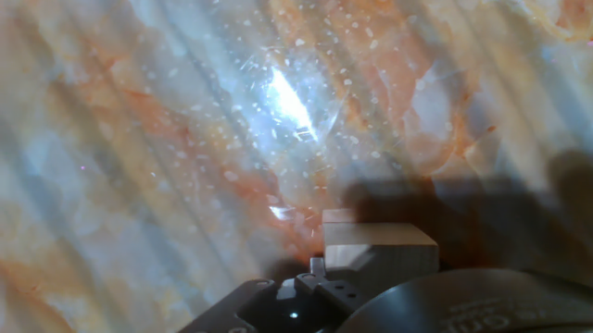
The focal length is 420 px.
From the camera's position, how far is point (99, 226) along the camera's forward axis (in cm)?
23.5

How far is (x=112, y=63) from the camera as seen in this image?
230mm

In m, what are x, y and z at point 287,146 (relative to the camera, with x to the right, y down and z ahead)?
(-0.008, -0.012, 0.230)

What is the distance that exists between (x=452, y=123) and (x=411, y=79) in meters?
0.032

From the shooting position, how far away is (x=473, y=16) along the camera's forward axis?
22.2cm

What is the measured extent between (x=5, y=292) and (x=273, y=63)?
201 millimetres

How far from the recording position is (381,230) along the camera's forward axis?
0.190 m

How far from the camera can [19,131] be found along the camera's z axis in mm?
234

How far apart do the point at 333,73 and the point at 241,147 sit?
64 millimetres

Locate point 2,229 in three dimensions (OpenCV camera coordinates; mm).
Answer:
(-170, 35, 237)

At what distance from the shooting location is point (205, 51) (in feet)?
0.749

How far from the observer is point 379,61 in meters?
0.225

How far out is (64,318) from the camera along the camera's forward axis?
23.8 centimetres

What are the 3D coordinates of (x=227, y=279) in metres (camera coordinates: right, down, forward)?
(-0.042, 0.063, 0.235)

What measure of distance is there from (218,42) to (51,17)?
0.093 m

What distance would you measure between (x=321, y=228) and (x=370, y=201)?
0.031 metres

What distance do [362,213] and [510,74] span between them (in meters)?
0.108

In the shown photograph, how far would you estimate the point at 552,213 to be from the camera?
22.7 cm
